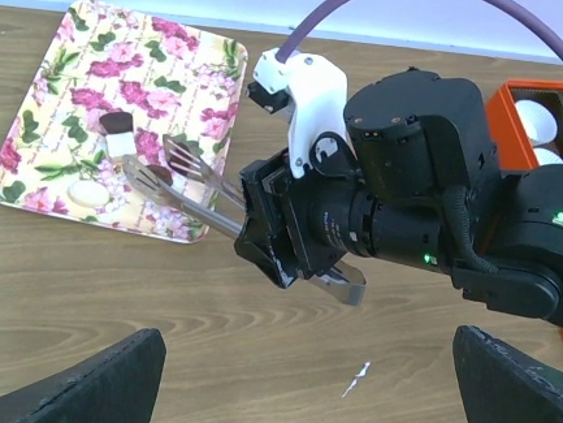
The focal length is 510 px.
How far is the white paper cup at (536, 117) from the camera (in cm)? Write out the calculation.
Real span ≈ 6.5 cm
Opposite edges: (529, 100), (547, 142)
Apparent span = √((547 − 529)² + (142 − 100)²) = 46 px
Distance from the camera = focal length × real span / apparent span = 510 × 6.5 / 46 = 72.1 cm
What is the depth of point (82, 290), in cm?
47.0
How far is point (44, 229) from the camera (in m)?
0.484
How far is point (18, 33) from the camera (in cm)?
56.9
